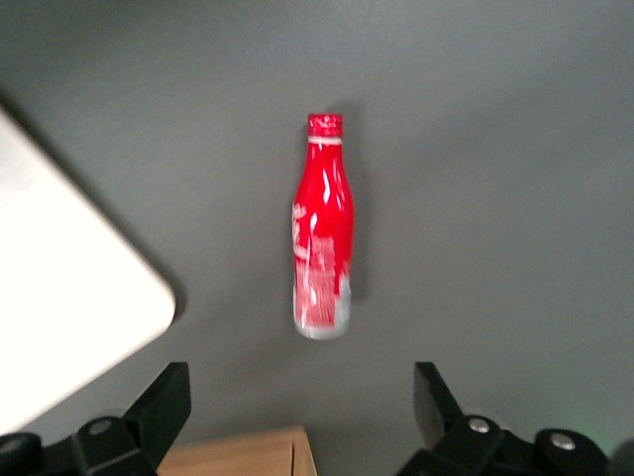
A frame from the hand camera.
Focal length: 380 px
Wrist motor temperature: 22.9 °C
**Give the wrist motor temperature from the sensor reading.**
The wrist motor temperature is 22.9 °C.

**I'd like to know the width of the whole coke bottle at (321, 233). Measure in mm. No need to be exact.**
53 mm

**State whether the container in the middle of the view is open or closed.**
Closed, cap on

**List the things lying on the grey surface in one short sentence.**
There is a red bottle with a white base, a white flat object with a rounded corner, and a light brown wooden-looking object.

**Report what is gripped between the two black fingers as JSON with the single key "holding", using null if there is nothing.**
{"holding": null}

